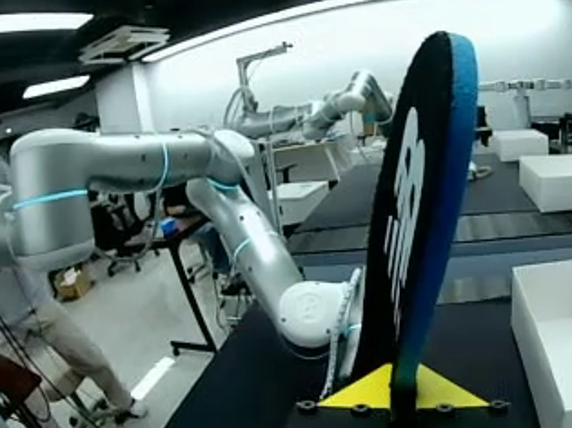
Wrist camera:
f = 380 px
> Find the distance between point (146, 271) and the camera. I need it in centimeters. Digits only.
394
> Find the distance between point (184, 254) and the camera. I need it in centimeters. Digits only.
409
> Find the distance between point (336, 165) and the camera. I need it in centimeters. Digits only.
441
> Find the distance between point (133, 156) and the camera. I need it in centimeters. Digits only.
56
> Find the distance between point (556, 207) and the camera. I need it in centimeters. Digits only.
114
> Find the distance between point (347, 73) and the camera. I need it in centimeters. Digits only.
443
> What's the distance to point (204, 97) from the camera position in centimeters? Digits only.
528
